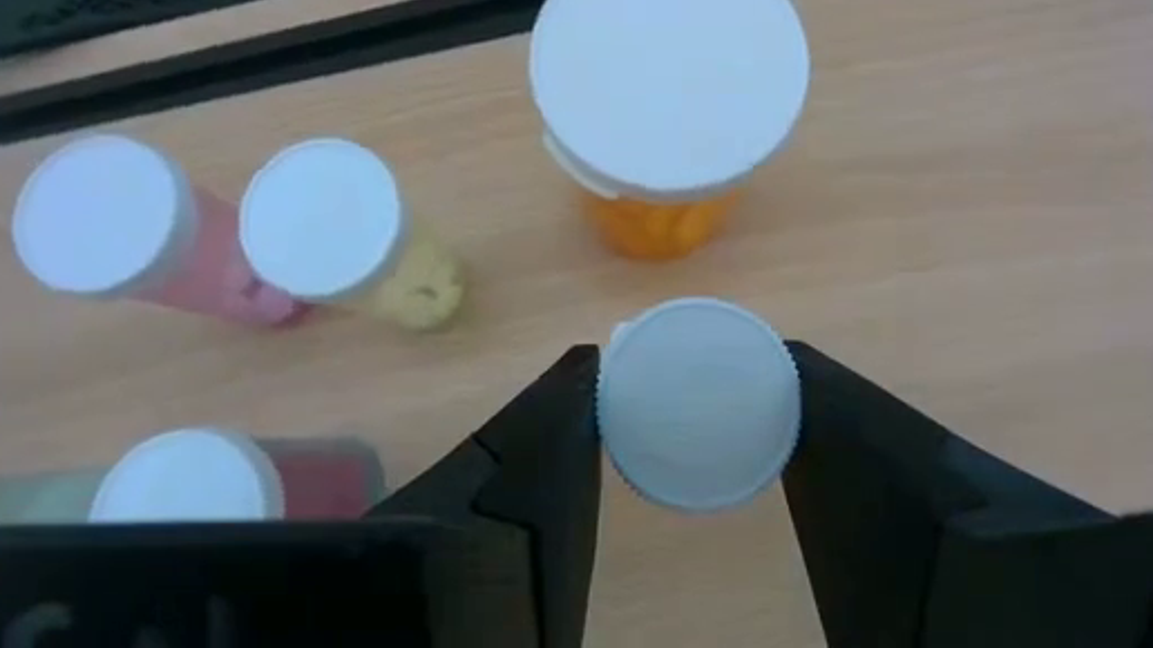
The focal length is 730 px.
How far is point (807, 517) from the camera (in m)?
0.088
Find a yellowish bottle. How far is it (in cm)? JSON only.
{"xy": [666, 36], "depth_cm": 12.0}
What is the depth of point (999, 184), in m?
0.182
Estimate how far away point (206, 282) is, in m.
0.134
